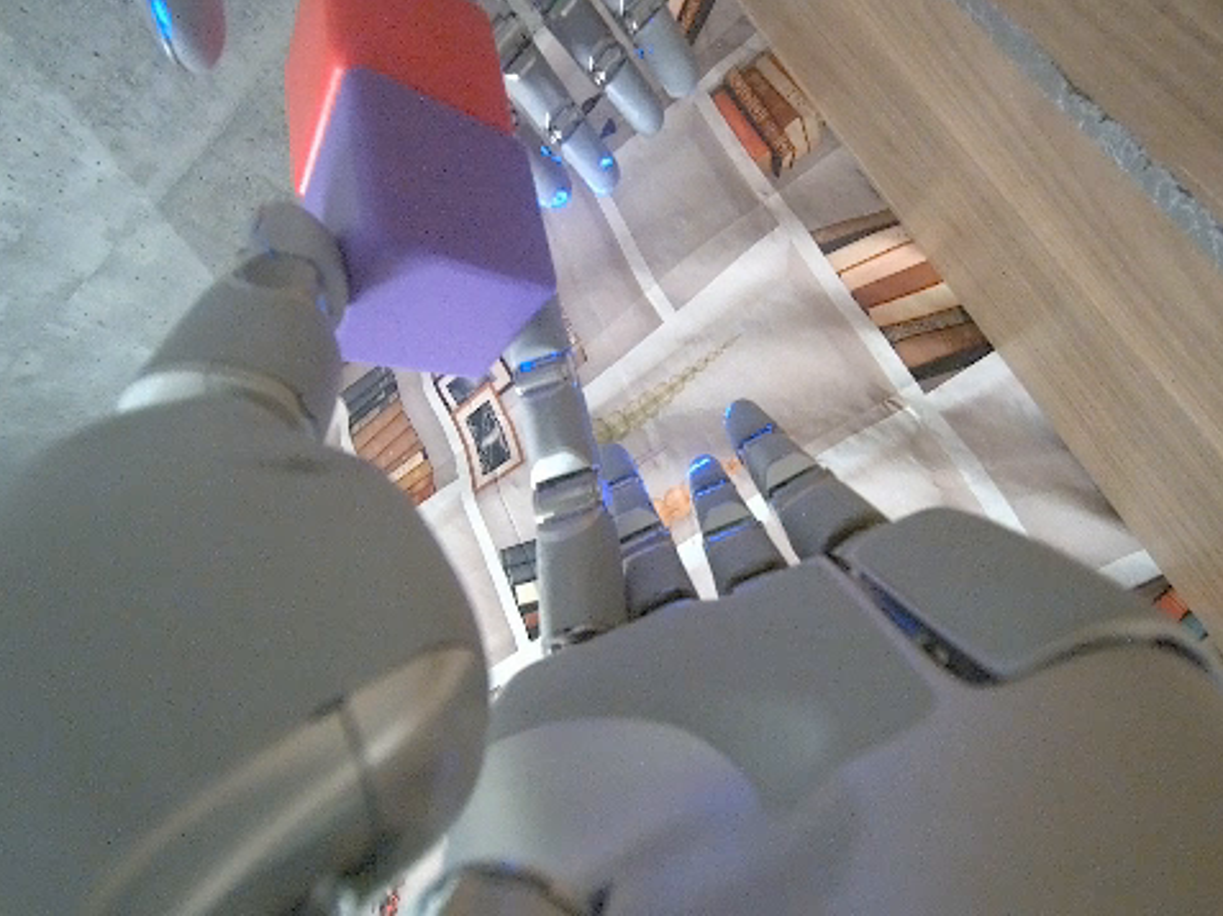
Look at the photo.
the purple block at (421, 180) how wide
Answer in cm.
4.3 cm, roughly.
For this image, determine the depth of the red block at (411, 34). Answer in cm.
About 12.7 cm from the camera.
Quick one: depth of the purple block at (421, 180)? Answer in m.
Somewhere near 0.116 m.
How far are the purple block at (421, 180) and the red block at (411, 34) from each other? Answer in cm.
I'd say 3.8 cm.
